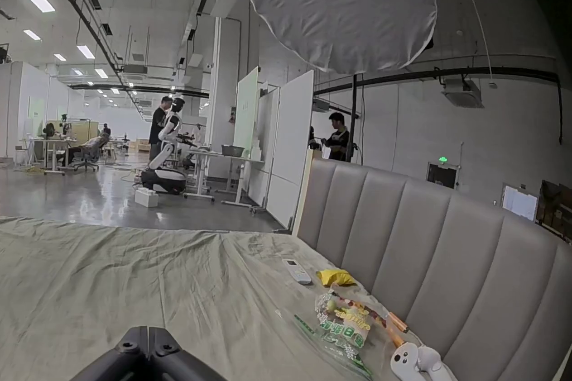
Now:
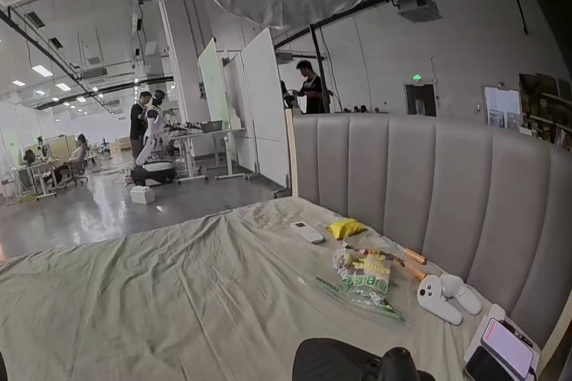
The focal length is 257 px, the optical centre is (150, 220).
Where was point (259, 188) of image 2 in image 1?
[261, 223]
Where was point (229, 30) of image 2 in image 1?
[275, 64]
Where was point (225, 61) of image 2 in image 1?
[263, 92]
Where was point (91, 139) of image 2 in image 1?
[114, 132]
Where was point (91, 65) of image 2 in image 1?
[134, 61]
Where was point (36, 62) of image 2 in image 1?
[82, 42]
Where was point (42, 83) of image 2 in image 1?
[82, 64]
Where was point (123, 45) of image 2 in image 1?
[170, 50]
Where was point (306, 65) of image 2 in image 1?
[339, 118]
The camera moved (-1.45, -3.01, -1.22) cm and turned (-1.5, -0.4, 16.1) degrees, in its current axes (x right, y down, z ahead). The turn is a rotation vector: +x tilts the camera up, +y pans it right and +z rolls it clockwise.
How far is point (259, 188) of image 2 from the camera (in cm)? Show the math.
In image 1: (261, 223)
Lens distortion: too large to triangulate
Estimated depth ≈ 297.2 cm
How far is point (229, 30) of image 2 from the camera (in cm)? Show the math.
In image 1: (275, 64)
Lens distortion: too large to triangulate
Estimated depth ≈ 554.8 cm
